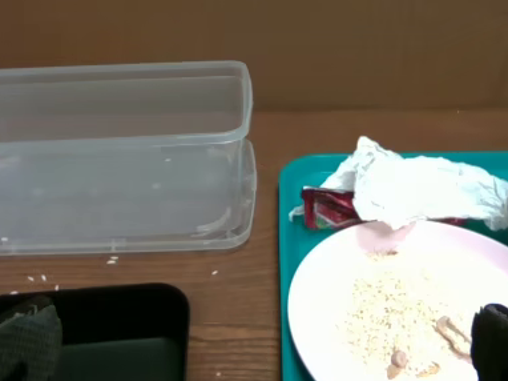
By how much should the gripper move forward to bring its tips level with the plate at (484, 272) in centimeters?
18.1
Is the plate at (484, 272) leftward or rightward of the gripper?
right
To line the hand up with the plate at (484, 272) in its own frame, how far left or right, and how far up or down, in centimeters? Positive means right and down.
[15.8, 13.6]
